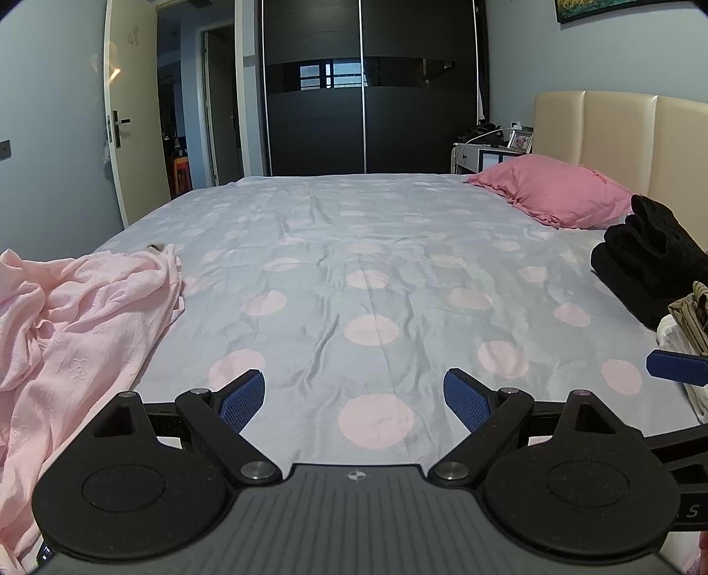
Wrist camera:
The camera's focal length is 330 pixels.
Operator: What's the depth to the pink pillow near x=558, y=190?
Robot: 86.3 centimetres.
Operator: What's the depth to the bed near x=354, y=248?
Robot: 67.6 centimetres.
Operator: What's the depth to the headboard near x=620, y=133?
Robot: 83.3 centimetres.
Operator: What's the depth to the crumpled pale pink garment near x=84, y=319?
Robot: 29.6 centimetres.
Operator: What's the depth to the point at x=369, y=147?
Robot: 217.0 centimetres.
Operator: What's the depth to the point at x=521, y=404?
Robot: 8.5 centimetres.
